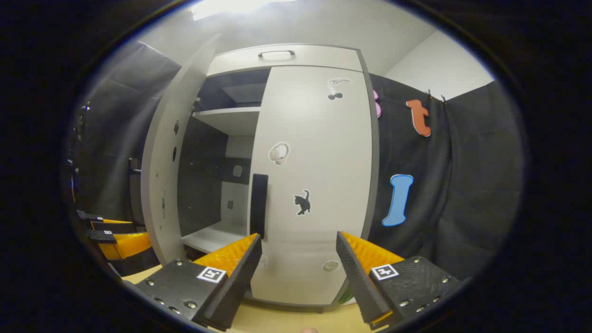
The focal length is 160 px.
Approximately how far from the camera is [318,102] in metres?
0.330

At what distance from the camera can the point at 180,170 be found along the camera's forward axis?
360 millimetres

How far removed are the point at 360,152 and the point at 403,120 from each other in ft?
2.032

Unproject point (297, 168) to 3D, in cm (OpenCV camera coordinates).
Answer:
(0.4, 0.4, 32.0)

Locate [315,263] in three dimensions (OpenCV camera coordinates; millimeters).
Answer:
(48, 269, 300)

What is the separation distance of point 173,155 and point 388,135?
0.896m

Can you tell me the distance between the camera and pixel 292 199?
12.43 inches

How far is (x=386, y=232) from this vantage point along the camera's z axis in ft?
2.203

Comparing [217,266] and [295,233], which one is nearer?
[217,266]

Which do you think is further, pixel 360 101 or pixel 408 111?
pixel 408 111

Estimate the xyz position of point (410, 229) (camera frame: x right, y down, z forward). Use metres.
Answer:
(0.684, 0.414, 0.645)

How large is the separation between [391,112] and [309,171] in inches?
27.26

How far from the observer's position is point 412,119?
64.2cm

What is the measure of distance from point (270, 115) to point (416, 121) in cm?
82.4

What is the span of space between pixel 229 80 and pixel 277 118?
11.74 inches

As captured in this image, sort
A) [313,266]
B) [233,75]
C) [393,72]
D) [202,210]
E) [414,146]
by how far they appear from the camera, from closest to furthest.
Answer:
1. [313,266]
2. [233,75]
3. [202,210]
4. [414,146]
5. [393,72]

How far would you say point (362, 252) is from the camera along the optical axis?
0.095 m

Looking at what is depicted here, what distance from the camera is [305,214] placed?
0.311m

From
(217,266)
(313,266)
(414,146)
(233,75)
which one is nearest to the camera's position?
(217,266)

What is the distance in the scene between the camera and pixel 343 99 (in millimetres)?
326

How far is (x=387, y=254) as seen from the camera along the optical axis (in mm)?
82

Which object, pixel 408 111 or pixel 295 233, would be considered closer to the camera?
pixel 295 233

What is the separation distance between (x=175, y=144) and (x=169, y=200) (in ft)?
0.582
